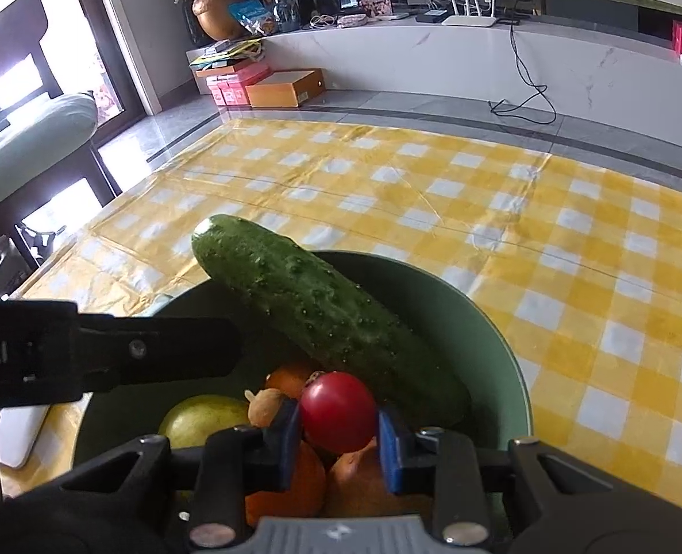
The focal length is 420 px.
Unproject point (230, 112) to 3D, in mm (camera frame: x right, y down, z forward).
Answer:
(-541, -823, 1985)

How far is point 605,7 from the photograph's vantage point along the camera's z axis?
1.17 metres

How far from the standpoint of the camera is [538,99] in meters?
1.36

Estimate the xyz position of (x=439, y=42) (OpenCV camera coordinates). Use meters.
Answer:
(0.371, -0.894, 1.435)

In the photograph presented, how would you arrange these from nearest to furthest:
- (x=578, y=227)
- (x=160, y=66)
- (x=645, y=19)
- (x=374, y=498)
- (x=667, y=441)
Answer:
(x=374, y=498) → (x=667, y=441) → (x=578, y=227) → (x=645, y=19) → (x=160, y=66)

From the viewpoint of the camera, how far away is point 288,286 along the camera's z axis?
0.596ft

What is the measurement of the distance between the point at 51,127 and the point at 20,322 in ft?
2.73

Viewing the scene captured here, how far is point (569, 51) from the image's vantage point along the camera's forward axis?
3.853 feet

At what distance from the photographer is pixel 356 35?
1609 millimetres

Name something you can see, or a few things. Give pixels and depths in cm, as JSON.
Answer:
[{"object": "yellow checked tablecloth", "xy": [634, 266], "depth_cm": 27.5}, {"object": "green bowl", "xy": [495, 347], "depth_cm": 16.4}, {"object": "yellow-green fruit", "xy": [200, 419], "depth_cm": 18.4}, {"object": "red tomato", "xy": [338, 411], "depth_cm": 12.9}, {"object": "cushion", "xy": [2, 164], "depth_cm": 62.0}, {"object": "long cucumber", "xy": [323, 318], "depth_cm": 17.6}]

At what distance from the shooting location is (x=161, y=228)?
44.0 centimetres

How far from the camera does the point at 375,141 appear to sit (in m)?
0.48

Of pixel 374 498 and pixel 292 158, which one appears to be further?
pixel 292 158

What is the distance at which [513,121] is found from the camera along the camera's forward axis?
134.5 centimetres

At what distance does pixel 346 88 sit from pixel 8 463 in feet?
6.18

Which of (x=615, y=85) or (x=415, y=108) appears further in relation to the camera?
(x=415, y=108)

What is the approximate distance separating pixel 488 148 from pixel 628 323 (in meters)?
0.26

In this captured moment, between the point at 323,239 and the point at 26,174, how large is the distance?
683 mm
